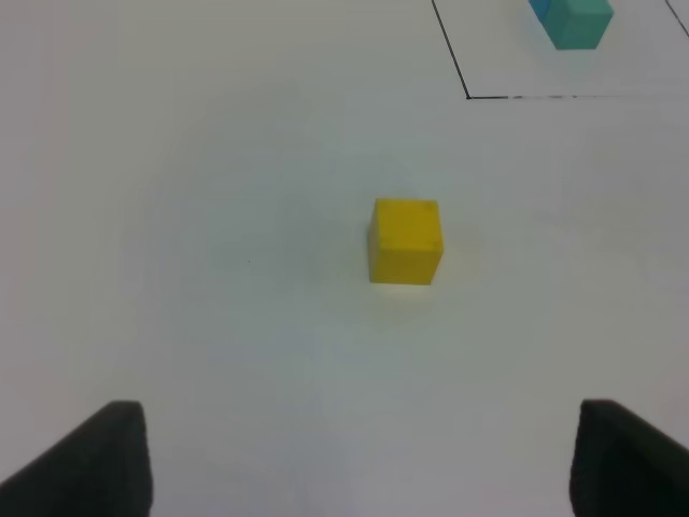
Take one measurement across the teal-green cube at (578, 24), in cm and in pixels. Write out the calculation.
Actual size ≈ 5.8 cm
Endpoints: (543, 24), (607, 24)
Size in pixels = 607 - 543 = 64 px
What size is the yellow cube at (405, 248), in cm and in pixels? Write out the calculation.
Actual size ≈ 5.4 cm
Endpoints: (405, 199), (405, 283)
Size in pixels = 283 - 199 = 84 px
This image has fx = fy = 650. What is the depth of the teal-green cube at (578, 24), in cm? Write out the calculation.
Distance from the camera = focal length * actual size / size in pixels = 650 * 5.8 / 64 = 58.9 cm
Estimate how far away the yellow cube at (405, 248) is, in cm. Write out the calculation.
Distance from the camera = focal length * actual size / size in pixels = 650 * 5.4 / 84 = 41.8 cm
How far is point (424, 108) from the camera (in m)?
0.533
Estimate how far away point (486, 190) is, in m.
0.482
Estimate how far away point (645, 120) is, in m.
0.547
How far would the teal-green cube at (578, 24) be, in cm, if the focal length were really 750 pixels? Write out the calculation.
Distance from the camera = focal length * actual size / size in pixels = 750 * 5.8 / 64 = 68.0 cm
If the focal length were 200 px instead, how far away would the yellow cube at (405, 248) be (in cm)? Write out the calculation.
Distance from the camera = focal length * actual size / size in pixels = 200 * 5.4 / 84 = 12.9 cm
